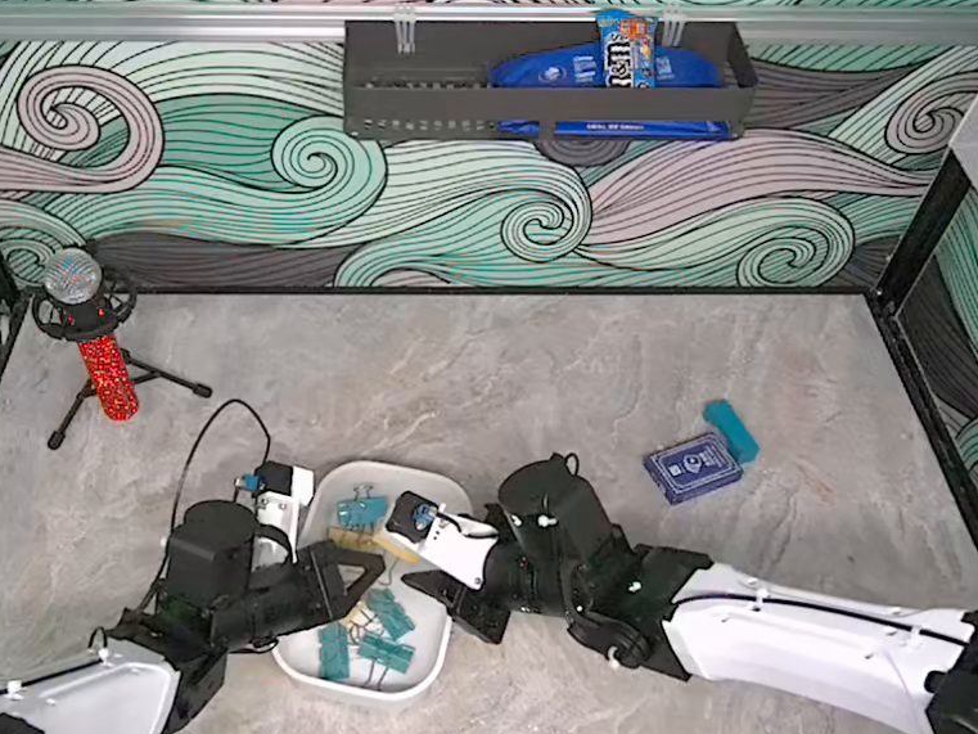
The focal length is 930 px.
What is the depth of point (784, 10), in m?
0.977
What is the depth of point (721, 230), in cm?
121.2
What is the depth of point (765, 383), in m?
1.140
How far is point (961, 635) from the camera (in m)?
0.483
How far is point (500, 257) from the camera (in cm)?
123.8
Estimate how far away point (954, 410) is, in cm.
115.1
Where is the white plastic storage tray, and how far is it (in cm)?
(396, 640), 92.0 cm
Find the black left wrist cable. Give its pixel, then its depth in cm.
(179, 500), 69.3 cm
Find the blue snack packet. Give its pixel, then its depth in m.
(627, 39), 0.921 m
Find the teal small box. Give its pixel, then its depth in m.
(740, 441), 1.068 m
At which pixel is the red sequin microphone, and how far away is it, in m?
(81, 302), 0.877 m
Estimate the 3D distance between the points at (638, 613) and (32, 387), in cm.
80.7
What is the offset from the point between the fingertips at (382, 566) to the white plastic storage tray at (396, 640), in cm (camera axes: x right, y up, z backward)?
1.3, -8.4, -5.2
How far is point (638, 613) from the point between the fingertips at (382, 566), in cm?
30.1
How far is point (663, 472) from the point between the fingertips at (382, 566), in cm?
36.0
